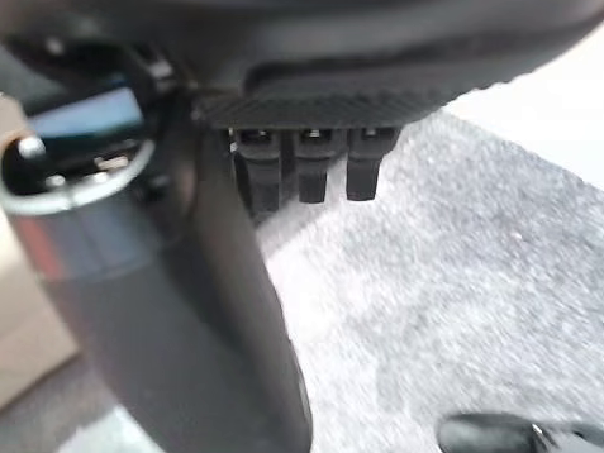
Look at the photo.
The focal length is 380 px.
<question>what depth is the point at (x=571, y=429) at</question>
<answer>46.9 cm</answer>
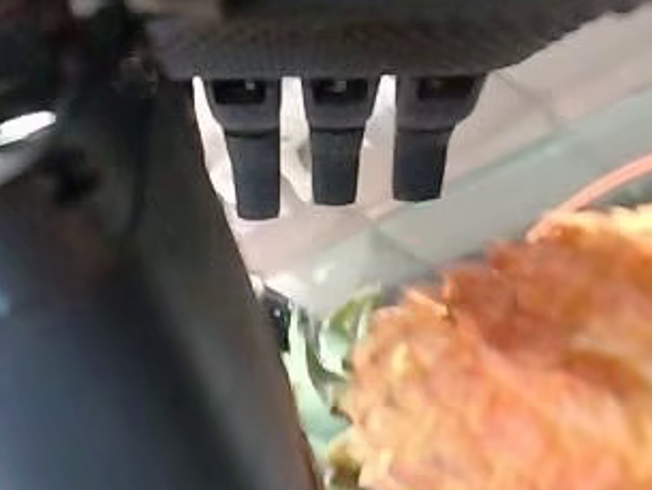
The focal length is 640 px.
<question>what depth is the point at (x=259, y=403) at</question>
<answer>7.6 cm</answer>
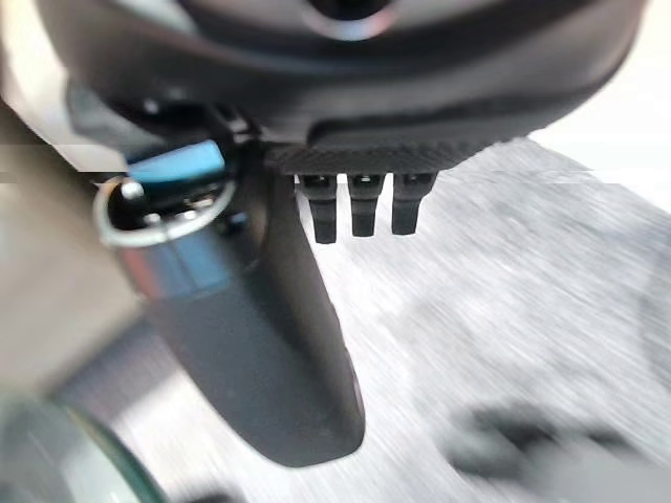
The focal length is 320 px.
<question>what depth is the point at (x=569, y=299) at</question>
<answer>38.7 cm</answer>
